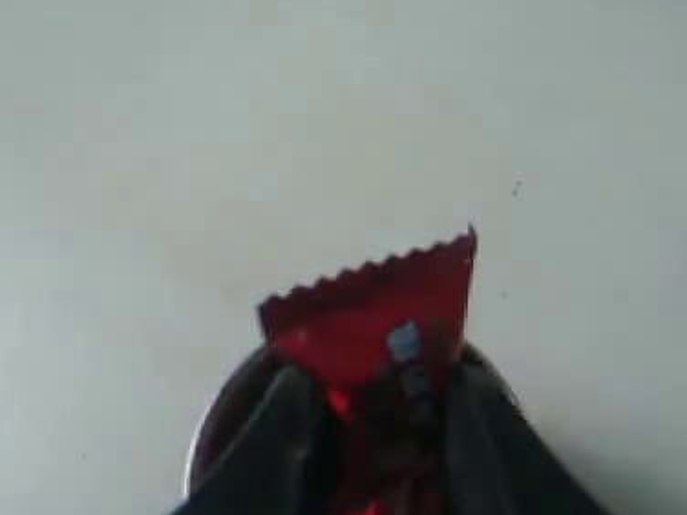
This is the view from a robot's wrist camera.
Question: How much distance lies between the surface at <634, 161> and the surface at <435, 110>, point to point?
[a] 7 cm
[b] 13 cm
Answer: [a] 7 cm

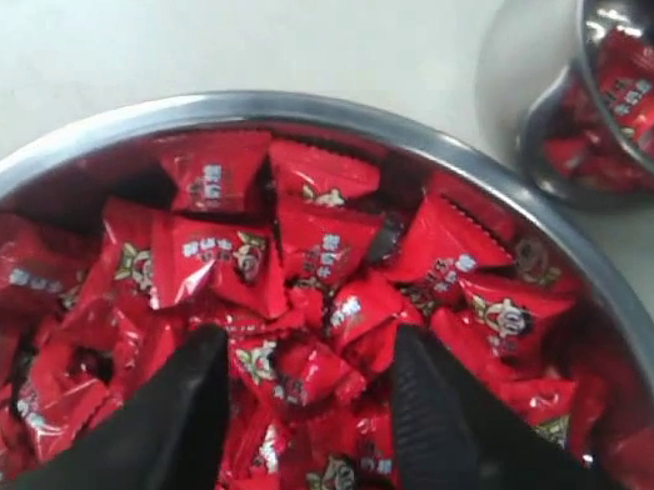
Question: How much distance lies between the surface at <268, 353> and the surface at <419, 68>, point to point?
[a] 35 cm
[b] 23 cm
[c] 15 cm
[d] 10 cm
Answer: [d] 10 cm

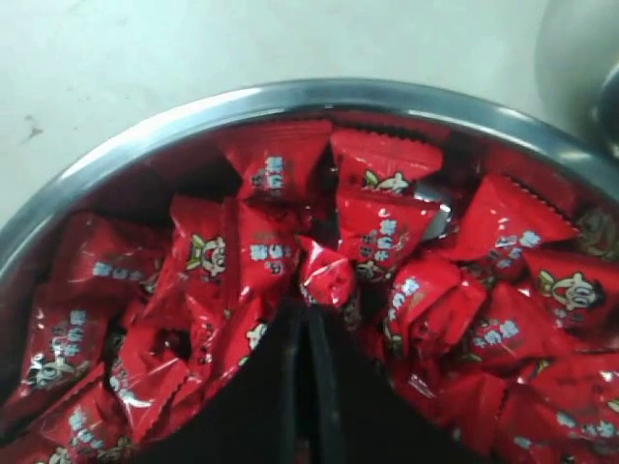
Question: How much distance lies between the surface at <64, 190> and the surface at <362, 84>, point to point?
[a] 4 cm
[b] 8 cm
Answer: [b] 8 cm

